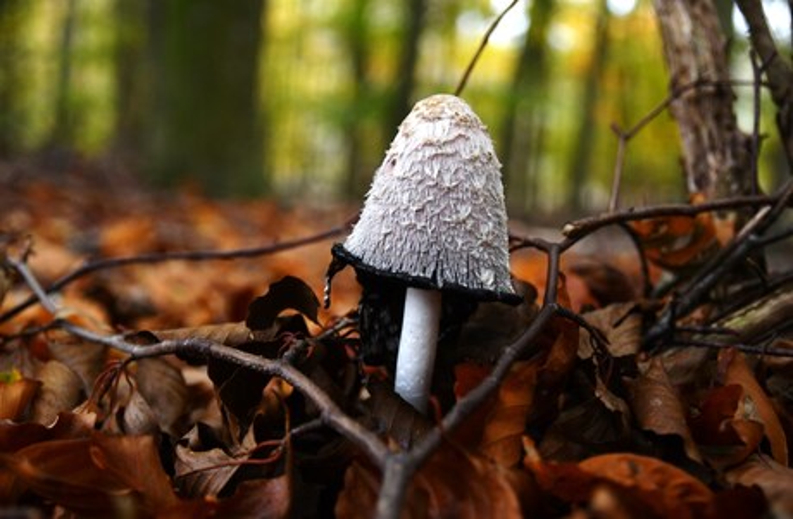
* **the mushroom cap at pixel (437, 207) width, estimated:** 71 mm
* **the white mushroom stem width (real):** 14 mm
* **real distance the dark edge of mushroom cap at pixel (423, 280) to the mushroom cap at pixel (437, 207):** 28 mm
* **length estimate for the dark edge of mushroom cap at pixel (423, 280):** 73 mm
